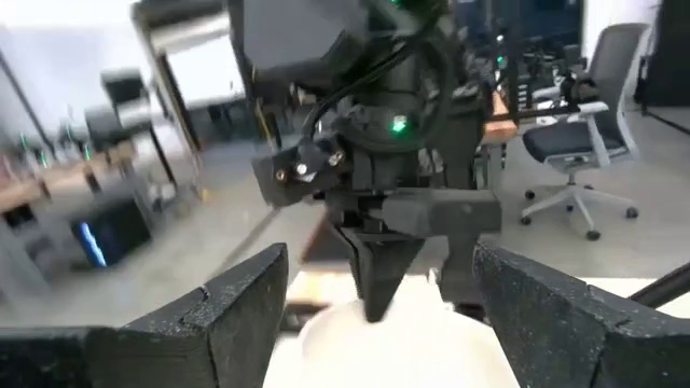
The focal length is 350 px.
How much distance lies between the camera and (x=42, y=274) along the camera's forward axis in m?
2.716

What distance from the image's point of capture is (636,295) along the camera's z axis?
1.547ft

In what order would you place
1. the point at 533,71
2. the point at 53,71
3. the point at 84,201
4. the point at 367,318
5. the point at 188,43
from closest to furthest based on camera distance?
the point at 367,318 < the point at 533,71 < the point at 84,201 < the point at 53,71 < the point at 188,43

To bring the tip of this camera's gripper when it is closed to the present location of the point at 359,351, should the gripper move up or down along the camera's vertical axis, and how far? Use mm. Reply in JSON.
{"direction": "down", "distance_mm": 84}

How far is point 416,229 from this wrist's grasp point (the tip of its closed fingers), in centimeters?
6.6

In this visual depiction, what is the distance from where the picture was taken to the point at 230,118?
5.025m

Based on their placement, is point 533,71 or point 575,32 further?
point 575,32

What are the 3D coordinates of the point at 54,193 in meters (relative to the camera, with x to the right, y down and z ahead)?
(-2.399, -0.036, 2.818)

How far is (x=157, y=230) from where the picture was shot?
11.258 feet

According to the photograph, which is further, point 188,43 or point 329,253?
point 188,43

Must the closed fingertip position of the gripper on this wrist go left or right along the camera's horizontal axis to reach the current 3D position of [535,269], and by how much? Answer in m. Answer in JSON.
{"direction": "right", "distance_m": 0.035}

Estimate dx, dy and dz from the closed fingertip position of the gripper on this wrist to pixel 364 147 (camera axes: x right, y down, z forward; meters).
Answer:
(0.000, -0.050, 0.102)

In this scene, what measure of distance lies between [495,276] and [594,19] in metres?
5.159

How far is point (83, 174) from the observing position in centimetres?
291.2

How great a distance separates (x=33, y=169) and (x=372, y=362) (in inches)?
142.87

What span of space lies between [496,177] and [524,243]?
0.904 metres

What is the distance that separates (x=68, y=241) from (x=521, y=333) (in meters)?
3.686

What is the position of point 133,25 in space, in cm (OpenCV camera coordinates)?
(-264.9, -212.5, 425.1)

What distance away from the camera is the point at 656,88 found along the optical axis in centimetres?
415.0

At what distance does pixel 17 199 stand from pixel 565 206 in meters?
3.800

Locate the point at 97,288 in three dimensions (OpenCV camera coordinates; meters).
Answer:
(-1.900, 0.686, 2.618)

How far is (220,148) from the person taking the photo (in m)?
5.235

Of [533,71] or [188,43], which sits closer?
[533,71]

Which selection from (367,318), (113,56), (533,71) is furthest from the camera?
(113,56)

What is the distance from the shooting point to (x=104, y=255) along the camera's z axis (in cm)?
277.9

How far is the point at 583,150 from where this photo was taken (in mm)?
2023

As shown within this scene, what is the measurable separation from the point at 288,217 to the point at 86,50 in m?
3.016
